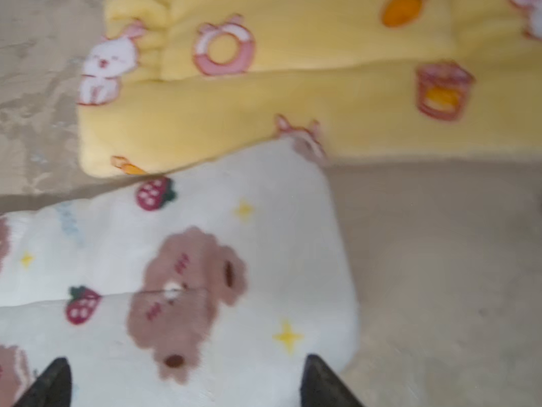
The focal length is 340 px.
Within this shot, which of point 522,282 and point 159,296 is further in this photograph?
point 522,282

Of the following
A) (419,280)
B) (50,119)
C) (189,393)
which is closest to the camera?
(189,393)

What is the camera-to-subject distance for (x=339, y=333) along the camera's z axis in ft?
0.689

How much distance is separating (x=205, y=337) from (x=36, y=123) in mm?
264

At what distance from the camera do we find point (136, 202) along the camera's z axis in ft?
0.780

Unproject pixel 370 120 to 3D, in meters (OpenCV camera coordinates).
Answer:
(0.063, -0.053, 0.253)

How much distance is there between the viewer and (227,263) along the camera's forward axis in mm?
213

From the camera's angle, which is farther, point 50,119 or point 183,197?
point 50,119

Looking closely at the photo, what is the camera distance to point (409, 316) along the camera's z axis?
25.7cm

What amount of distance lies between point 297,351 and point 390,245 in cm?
10.5

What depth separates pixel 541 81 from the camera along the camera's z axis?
24.7 cm

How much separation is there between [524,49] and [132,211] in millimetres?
274

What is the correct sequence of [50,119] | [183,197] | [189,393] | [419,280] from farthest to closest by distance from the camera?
[50,119]
[419,280]
[183,197]
[189,393]

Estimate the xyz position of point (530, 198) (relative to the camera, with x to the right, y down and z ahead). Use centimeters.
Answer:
(16.4, -0.4, 27.5)

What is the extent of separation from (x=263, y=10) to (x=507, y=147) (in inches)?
7.39

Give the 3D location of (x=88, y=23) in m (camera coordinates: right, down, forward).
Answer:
(-0.197, -0.184, 0.330)

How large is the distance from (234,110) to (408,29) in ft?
0.446

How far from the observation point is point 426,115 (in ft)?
0.817

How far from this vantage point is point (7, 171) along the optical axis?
28.6 cm

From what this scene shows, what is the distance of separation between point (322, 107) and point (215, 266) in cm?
12.9

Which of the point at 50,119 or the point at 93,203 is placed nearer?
the point at 93,203

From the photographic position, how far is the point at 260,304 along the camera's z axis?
0.676 feet

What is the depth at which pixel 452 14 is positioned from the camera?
0.281 meters
